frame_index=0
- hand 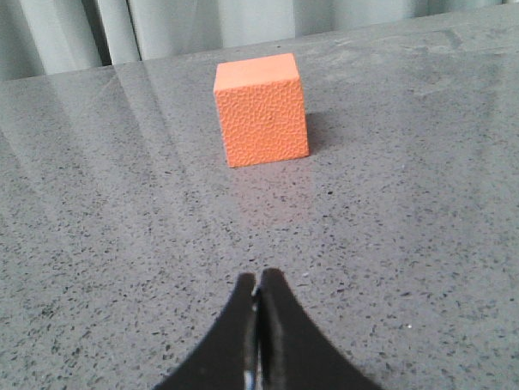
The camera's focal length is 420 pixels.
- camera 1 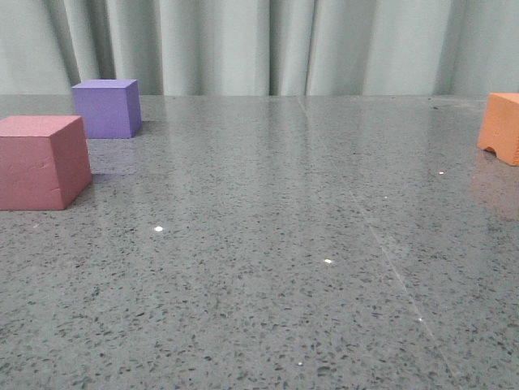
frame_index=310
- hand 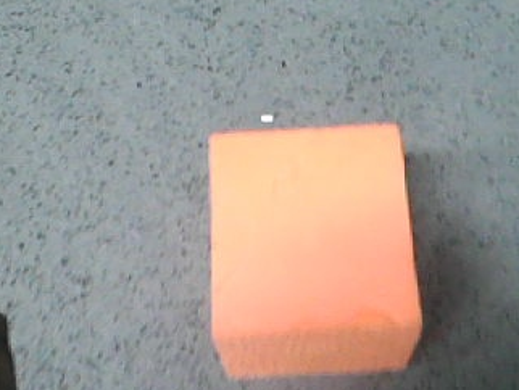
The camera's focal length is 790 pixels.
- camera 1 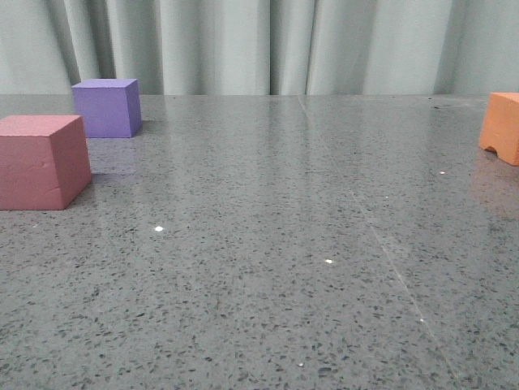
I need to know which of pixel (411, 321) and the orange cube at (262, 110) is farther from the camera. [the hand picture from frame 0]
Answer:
the orange cube at (262, 110)
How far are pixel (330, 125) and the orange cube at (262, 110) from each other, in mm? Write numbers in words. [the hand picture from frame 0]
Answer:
eighty-three millimetres
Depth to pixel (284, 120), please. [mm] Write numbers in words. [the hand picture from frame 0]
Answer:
two hundred ninety-three millimetres
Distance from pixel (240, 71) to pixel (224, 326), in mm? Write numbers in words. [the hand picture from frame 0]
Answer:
two hundred fifty-two millimetres
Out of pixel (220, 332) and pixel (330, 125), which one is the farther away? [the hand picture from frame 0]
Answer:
pixel (330, 125)
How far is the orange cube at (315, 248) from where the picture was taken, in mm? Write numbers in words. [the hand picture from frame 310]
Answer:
two hundred thirty millimetres
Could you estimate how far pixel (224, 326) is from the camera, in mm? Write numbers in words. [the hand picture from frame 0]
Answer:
eighty-four millimetres
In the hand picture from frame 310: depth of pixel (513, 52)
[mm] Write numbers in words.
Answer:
three hundred twenty-four millimetres
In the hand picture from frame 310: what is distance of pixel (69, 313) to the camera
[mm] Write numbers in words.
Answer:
two hundred eighty-eight millimetres
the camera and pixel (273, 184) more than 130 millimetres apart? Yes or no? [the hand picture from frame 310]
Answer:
yes
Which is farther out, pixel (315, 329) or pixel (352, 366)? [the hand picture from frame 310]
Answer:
pixel (352, 366)
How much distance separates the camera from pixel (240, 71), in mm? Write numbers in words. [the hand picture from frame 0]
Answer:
three hundred seven millimetres
